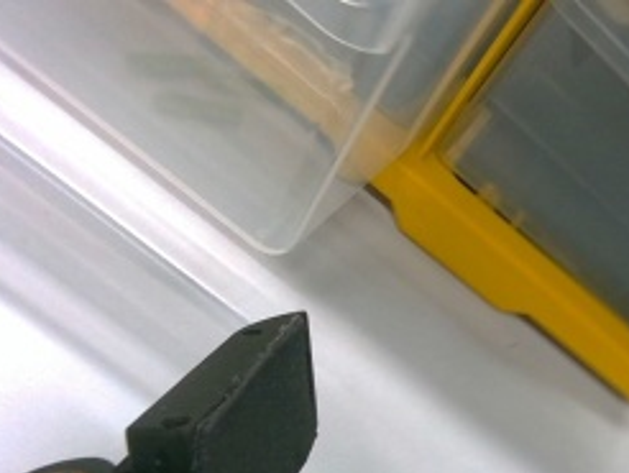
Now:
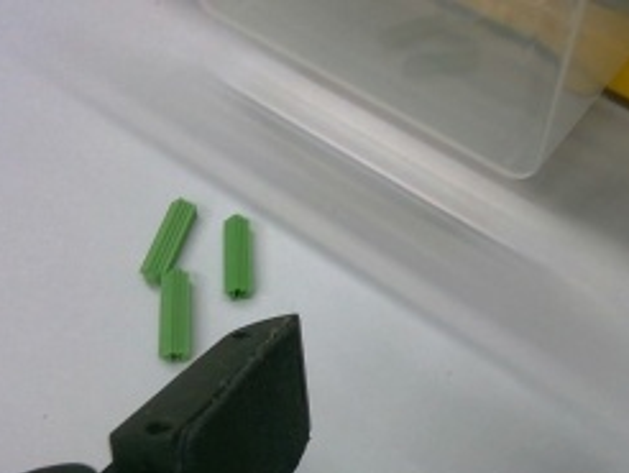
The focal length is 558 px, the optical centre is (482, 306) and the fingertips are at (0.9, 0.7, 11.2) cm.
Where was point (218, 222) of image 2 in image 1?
out of view
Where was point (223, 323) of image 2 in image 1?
out of view
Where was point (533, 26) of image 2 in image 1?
[318, 114]
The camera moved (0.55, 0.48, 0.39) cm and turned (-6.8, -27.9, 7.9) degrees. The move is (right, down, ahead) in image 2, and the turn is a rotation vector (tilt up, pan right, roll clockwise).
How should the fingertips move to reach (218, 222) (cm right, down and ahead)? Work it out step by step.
Match in image 1: out of view, so can't triangulate
Depth ≈ 15.5 cm
Right of the camera = (x − centre x) × depth / focal length = (218 − 482) × 15.5 / 558 = -7.3 cm
Down from the camera = (y − centre y) × depth / focal length = (222 − 306) × 15.5 / 558 = -2.3 cm
Offset = (right, down, depth) − fingertips = (-7.3, -2.3, 15.5) − (0.9, 0.7, 11.2) = (-8.2, -3.0, 4.3) cm
Between the fingers? no
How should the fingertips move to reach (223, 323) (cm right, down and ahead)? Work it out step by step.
Match in image 1: out of view, so can't triangulate
Depth ≈ 14.1 cm
Right of the camera = (x − centre x) × depth / focal length = (223 − 482) × 14.1 / 558 = -6.5 cm
Down from the camera = (y − centre y) × depth / focal length = (323 − 306) × 14.1 / 558 = 0.4 cm
Offset = (right, down, depth) − fingertips = (-6.5, 0.4, 14.1) − (0.9, 0.7, 11.2) = (-7.4, -0.3, 2.9) cm
Between the fingers? no
